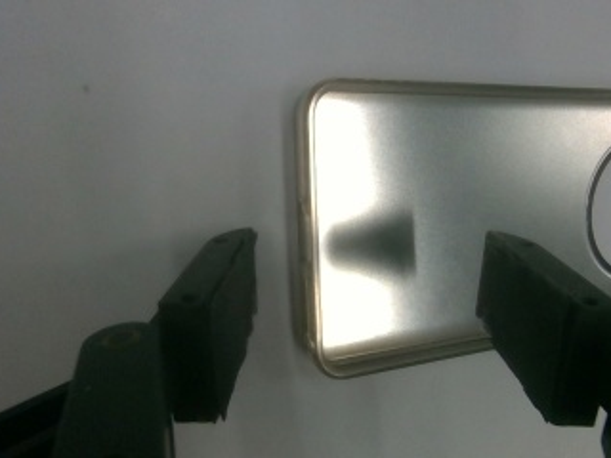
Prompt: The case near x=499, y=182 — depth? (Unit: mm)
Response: I'd say 129 millimetres.

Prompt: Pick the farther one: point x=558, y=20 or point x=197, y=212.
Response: Looks like point x=558, y=20.

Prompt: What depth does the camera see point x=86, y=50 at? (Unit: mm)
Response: The camera is 95 millimetres from point x=86, y=50.

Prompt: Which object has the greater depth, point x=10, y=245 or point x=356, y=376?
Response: That's point x=356, y=376.

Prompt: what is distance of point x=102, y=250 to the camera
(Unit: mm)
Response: Depth: 101 millimetres.

